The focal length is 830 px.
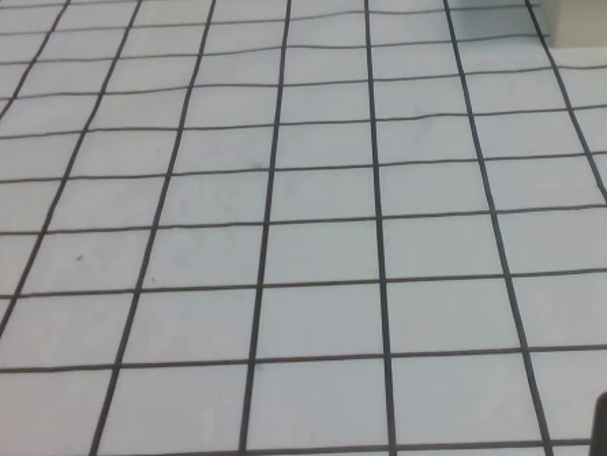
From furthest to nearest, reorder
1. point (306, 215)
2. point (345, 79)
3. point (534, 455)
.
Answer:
1. point (345, 79)
2. point (306, 215)
3. point (534, 455)

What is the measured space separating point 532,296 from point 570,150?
10.7 centimetres

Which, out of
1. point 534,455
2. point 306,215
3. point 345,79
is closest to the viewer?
point 534,455

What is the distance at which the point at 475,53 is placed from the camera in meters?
0.488

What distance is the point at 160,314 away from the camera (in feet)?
1.137

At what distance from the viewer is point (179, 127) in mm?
463

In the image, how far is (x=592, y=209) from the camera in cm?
36.3

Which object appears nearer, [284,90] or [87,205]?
[87,205]

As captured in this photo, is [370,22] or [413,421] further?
[370,22]

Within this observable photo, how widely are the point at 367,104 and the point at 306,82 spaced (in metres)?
0.046

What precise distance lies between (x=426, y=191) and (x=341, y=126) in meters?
0.075

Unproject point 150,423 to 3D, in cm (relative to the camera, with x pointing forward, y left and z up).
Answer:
(30.0, 5.5, -7.1)

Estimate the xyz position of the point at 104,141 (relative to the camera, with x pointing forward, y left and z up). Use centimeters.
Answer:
(46.2, 10.8, 4.7)

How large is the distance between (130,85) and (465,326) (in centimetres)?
28.2

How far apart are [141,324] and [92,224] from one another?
8.0cm

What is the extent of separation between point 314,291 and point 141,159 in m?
0.146

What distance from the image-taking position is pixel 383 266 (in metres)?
0.350

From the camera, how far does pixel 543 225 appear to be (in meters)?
0.358

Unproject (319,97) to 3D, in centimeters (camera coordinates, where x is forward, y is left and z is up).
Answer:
(46.8, -0.9, 7.3)

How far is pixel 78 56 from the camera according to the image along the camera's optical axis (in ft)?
1.795

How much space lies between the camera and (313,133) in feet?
1.445

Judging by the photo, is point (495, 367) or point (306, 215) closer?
point (495, 367)

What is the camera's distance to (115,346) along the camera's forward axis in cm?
33.5
